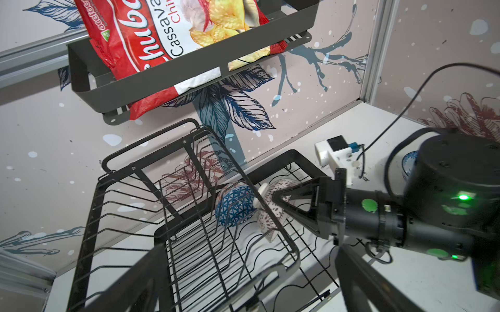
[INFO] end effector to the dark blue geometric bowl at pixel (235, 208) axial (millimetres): 245
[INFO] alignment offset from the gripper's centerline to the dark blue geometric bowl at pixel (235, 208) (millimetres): left 28, down 200
